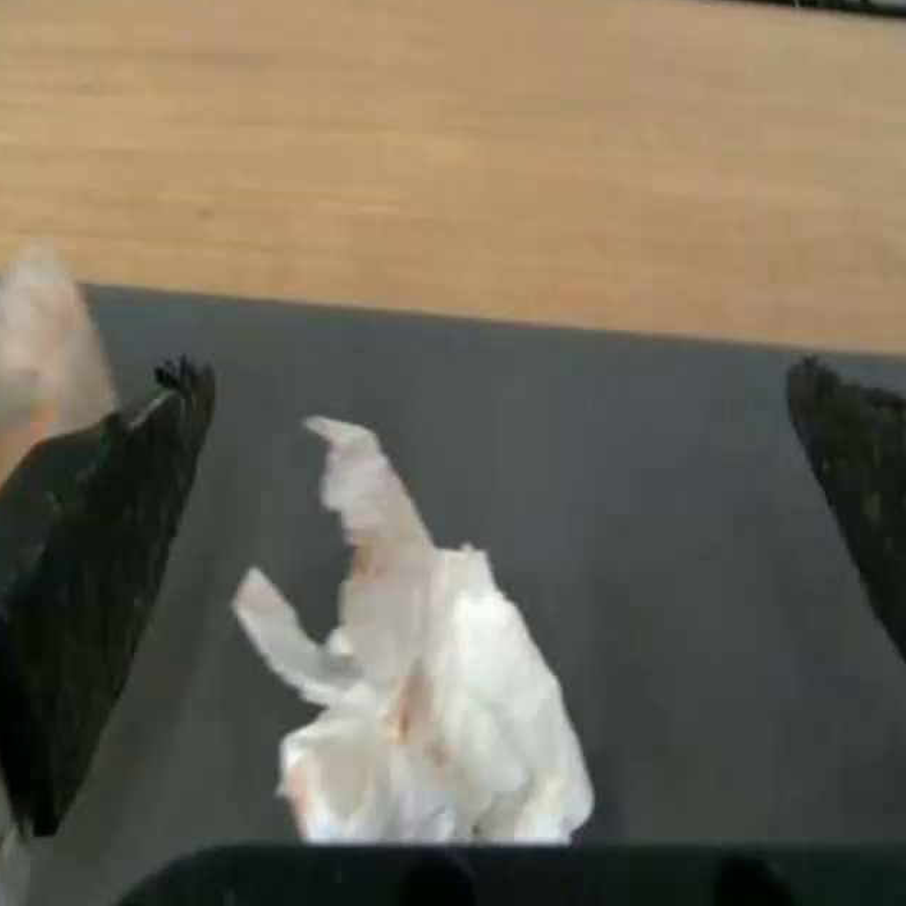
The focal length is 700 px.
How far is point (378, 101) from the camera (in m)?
0.319
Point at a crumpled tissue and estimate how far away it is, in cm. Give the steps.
Position in the image: (422, 692)
Endpoints: (273, 671), (519, 609)
Size in the image = sqrt((519 - 273)^2 + (671 - 609)^2) = 254 px
Actual size: about 5.1 cm
Depth = focal length * actual size / size in the image = 700 * 5.1 / 254 = 14.1 cm
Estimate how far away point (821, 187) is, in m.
0.320
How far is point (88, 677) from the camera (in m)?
0.084
